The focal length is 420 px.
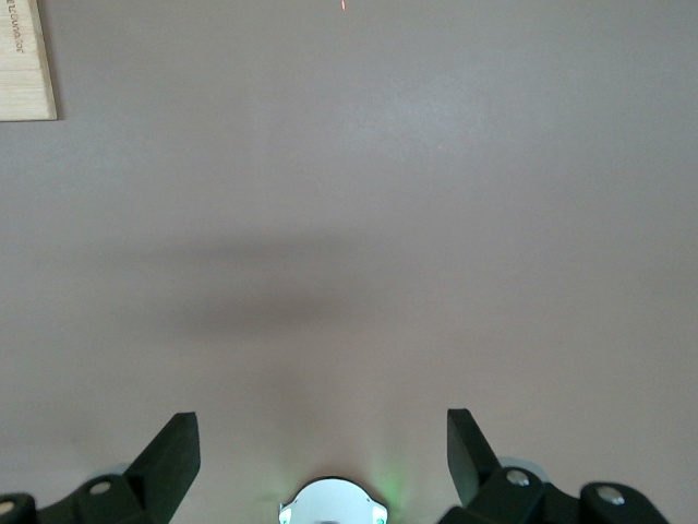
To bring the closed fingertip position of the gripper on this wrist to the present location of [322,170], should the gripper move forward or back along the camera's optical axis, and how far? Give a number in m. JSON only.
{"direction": "forward", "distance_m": 0.450}

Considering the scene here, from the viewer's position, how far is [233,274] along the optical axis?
65.2 centimetres

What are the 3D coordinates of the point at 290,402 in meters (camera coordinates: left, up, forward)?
(0.101, -0.230, 0.699)

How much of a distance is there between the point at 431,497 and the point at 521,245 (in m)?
0.464

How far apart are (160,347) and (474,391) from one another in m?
0.516

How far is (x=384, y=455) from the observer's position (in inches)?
28.27

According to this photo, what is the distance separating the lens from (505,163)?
1.985 feet

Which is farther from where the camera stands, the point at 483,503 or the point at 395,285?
the point at 395,285

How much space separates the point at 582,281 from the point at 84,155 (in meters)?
0.770

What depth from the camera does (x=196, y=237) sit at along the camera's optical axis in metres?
0.641

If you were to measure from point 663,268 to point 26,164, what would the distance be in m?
0.968

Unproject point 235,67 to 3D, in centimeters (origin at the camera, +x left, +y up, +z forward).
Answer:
(16.3, 27.4, 58.4)

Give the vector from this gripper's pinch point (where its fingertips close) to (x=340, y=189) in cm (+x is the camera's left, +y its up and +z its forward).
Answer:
(0.5, 16.8, 45.5)

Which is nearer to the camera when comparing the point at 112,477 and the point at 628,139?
the point at 112,477

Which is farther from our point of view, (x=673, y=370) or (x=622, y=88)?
(x=673, y=370)

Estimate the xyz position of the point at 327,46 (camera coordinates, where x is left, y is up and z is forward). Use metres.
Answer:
(0.033, 0.298, 0.576)

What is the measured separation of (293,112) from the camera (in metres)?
0.596

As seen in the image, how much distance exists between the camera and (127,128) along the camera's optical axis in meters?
0.606

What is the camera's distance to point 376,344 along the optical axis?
0.672 m

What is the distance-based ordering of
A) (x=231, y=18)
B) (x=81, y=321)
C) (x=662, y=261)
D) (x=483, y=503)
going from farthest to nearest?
(x=81, y=321), (x=662, y=261), (x=231, y=18), (x=483, y=503)

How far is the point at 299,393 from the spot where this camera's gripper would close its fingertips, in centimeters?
55.9

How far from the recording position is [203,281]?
25.81 inches

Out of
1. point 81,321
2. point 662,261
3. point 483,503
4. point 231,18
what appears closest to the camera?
point 483,503

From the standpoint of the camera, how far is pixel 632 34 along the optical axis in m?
0.563

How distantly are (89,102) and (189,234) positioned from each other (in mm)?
230

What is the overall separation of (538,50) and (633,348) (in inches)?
18.72

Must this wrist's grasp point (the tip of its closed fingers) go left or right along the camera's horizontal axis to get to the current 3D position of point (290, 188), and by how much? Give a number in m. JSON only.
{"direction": "left", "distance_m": 0.079}
